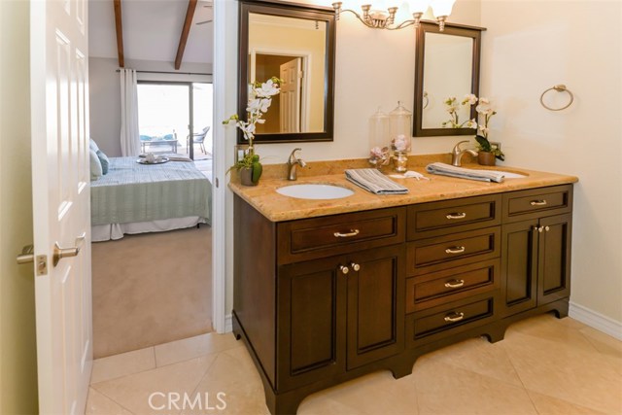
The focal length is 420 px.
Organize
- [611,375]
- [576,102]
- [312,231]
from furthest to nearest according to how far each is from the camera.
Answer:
[576,102] > [611,375] > [312,231]

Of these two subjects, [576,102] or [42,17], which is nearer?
[42,17]

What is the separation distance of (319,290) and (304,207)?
0.36 metres

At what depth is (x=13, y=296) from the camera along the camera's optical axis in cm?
119

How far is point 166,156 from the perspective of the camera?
6191 mm

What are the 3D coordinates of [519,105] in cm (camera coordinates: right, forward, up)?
(138, 277, 68)

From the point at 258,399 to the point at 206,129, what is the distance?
26.7ft

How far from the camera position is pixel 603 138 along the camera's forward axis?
235 cm

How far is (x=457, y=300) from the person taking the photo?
2.16 metres

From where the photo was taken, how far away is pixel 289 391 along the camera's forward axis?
176 cm

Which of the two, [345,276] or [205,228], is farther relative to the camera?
[205,228]

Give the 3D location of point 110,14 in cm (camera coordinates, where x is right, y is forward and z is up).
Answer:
(-299, 623, 288)

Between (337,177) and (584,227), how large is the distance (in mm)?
1523

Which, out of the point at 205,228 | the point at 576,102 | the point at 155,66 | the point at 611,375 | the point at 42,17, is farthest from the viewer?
the point at 155,66

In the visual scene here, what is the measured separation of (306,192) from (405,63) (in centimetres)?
113

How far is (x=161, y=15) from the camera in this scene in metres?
6.36

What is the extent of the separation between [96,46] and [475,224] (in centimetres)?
732

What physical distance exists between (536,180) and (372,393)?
4.82 ft

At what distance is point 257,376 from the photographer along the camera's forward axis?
2031 millimetres

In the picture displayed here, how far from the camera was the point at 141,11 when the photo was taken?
6.20m

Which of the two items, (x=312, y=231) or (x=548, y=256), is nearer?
(x=312, y=231)

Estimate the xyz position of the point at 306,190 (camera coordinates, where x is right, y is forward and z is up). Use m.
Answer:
(-0.02, 2.26, 0.09)

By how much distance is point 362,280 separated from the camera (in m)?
1.84
